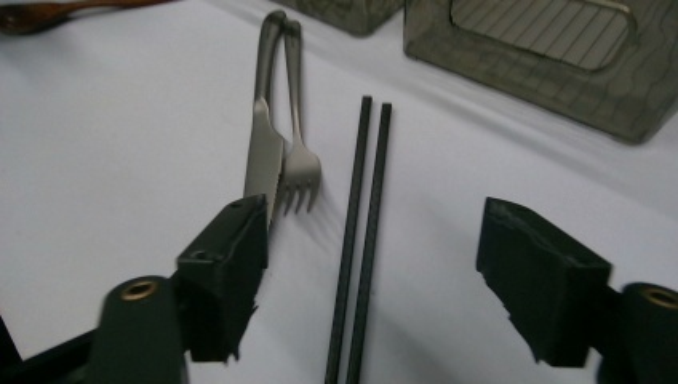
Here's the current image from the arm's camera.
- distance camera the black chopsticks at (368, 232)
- The black chopsticks at (368, 232) is at a depth of 0.16 metres.
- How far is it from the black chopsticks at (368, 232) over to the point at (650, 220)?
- The vector from the black chopsticks at (368, 232) to the point at (650, 220) has a length of 0.12 metres.
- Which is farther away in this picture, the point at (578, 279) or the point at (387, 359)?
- From the camera's viewpoint, the farther of the point at (578, 279) and the point at (387, 359) is the point at (387, 359).
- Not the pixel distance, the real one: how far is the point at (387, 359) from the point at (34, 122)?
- From the point at (387, 359) to the point at (34, 122) it is 0.29 metres.
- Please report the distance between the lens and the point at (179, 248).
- The point at (179, 248) is at a depth of 0.17 metres.
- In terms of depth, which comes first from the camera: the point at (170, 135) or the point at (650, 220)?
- Of the point at (170, 135) and the point at (650, 220), nearest the camera position is the point at (650, 220).
